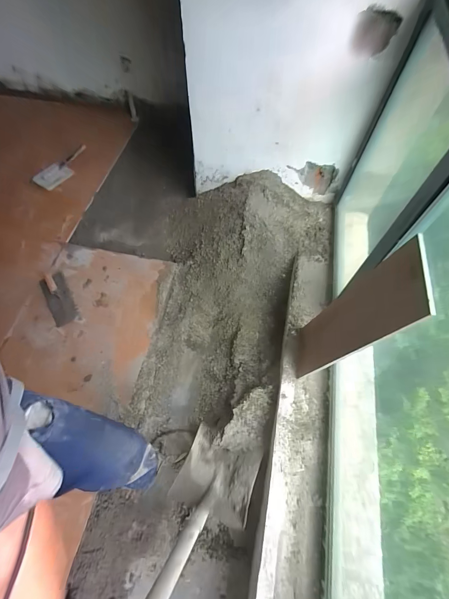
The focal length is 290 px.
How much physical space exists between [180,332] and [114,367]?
305 mm

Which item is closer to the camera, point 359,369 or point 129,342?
point 359,369

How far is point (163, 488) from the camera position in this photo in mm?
1049

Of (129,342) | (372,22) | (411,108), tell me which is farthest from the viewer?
(129,342)

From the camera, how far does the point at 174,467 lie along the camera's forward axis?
1.080 metres

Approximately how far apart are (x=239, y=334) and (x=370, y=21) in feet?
3.541

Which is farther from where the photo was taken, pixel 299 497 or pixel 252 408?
pixel 252 408

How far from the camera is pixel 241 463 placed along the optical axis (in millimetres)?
967

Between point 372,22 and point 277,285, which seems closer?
point 372,22

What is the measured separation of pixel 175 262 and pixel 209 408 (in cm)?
68.2

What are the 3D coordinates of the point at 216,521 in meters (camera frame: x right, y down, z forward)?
(-0.029, 0.739, 0.985)

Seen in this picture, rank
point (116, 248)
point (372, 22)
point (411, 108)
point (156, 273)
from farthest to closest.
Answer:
1. point (116, 248)
2. point (156, 273)
3. point (411, 108)
4. point (372, 22)

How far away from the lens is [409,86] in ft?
3.002

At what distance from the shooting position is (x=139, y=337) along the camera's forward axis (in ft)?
4.044

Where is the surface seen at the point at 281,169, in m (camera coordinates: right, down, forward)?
(0.253, -0.580, 1.283)

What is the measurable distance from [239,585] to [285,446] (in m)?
0.444

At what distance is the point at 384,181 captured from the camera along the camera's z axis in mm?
1249

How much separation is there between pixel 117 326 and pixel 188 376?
381 mm

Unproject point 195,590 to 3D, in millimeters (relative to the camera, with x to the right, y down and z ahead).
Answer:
(-90, 894, 916)

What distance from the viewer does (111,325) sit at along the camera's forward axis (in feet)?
4.182

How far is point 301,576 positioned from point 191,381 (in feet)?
2.245

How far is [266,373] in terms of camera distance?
116.4 centimetres

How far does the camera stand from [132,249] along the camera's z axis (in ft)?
4.912
